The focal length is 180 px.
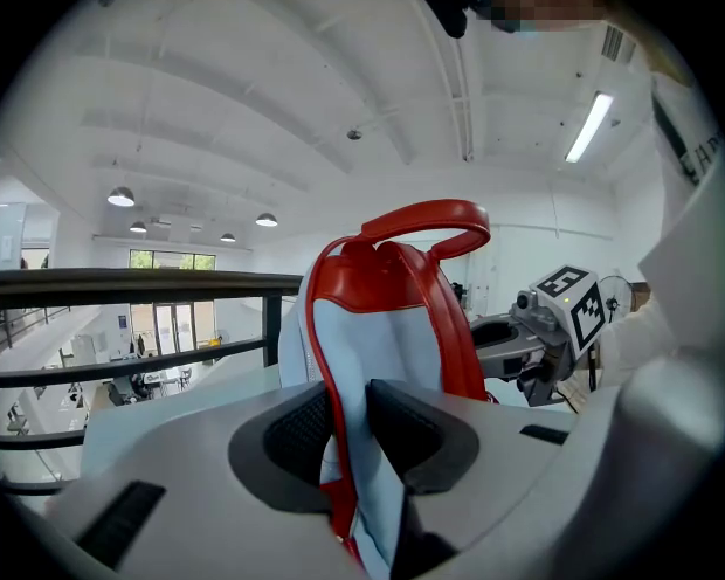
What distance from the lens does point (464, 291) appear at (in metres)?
4.386

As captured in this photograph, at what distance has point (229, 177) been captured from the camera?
3.608 meters

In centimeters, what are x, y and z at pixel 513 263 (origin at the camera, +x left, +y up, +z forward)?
(-291.1, 51.5, 280.5)

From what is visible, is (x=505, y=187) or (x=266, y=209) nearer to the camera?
(x=505, y=187)

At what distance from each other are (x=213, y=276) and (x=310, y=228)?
17.317 ft

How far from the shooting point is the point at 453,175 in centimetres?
312.6

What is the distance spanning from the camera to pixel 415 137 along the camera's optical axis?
8.871 feet

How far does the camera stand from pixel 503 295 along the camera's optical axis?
3.052 m

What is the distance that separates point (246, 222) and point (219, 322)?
461.5 cm

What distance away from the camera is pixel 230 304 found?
7020 millimetres

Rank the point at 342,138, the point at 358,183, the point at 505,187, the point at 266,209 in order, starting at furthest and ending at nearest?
the point at 266,209 → the point at 358,183 → the point at 342,138 → the point at 505,187

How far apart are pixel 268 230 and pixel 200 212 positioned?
2.691m

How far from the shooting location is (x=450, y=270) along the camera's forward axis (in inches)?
179.31

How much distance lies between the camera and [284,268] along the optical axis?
19.576ft

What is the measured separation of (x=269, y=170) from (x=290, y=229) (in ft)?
7.032

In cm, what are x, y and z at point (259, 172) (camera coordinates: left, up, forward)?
(266.9, 309.2, 370.9)

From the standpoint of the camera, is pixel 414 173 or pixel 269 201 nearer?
pixel 414 173

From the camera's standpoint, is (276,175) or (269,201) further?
(269,201)

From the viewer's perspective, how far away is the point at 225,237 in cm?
532.1

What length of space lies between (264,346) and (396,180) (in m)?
4.390

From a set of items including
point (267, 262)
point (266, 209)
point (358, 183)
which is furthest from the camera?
point (267, 262)

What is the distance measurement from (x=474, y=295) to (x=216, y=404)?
4.829 m

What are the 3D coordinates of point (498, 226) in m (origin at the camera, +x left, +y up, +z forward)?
(-2.649, 1.245, 2.866)
